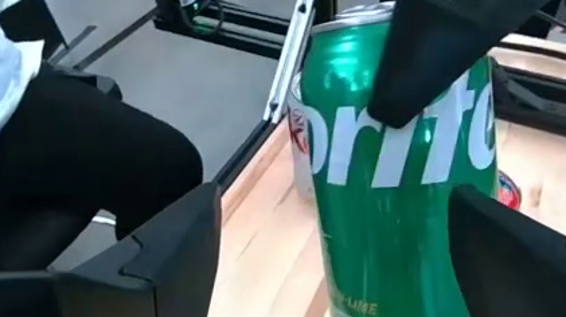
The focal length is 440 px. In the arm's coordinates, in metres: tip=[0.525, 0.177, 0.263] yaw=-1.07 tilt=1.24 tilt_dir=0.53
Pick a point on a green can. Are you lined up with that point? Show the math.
Green can: pixel (387, 172)
Going straight down, the gripper lands at: (339, 269)
Error right in the image ≈ 0.015 m
Error up in the image ≈ 0.012 m
Image right, in the arm's axes = (cos(yaw), sin(yaw)) = (cos(-1.07), sin(-1.07)) = (0.480, -0.877)
Image up, in the arm's axes = (-sin(yaw), cos(yaw)) = (0.877, 0.480)
Move = error right × image right + error up × image up = 0.015 × (0.480, -0.877) + 0.012 × (0.877, 0.480) = (0.018, -0.007) m
New position = tip + move = (0.525, 0.177) + (0.018, -0.007) = (0.543, 0.170) m
Distance to move = √(0.018² + (-0.007)²) = 0.019 m
Lined up (within 0.02 m)? 0.019 < 0.02, so yes
